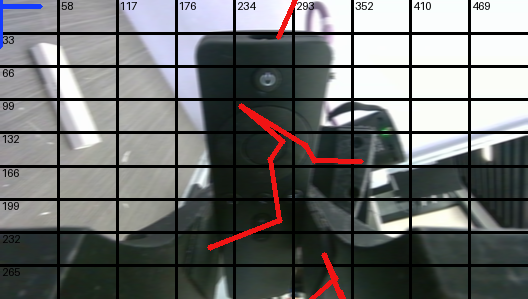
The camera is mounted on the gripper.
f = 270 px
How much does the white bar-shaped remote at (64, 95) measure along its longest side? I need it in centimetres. Somewhere around 15.5 cm.
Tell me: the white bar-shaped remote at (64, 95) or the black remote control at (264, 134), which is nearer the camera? The nearer one is the black remote control.
